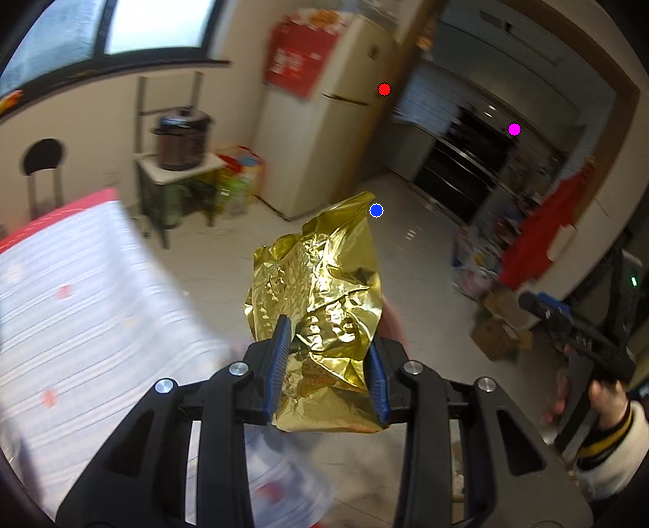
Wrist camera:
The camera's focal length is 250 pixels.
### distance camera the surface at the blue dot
approx. 2.22 metres

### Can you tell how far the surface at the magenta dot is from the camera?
approx. 2.16 metres

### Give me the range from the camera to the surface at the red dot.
approx. 1.34 metres

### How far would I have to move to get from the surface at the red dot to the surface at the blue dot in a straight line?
approx. 1.11 metres

